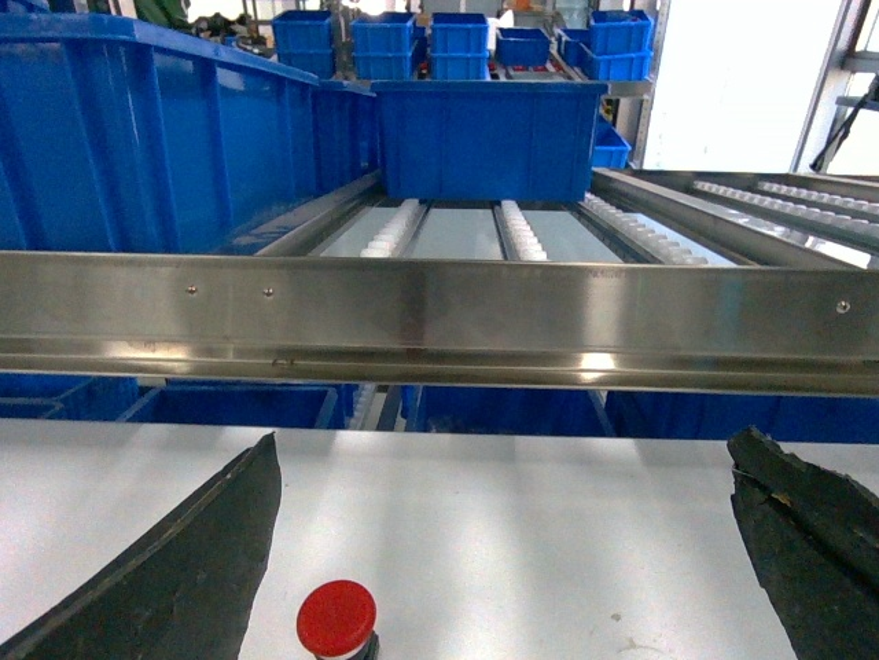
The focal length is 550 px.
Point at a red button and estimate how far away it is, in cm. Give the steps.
Location: (337, 620)
Opposite edges: (297, 620), (375, 620)
Apparent size = 375 - 297 = 78 px
Actual size ≈ 3.6 cm
Distance = focal length · actual size / apparent size = 550 · 3.6 / 78 = 25.4 cm
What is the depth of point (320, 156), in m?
0.83
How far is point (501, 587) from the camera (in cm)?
36.2
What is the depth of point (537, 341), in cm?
40.1
